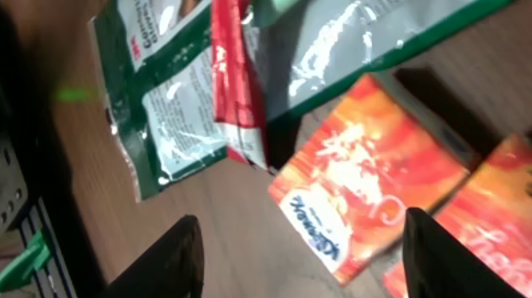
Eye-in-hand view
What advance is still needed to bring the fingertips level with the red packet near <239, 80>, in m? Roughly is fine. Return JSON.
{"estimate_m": 0.11}
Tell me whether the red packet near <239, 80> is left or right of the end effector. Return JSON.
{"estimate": "left"}
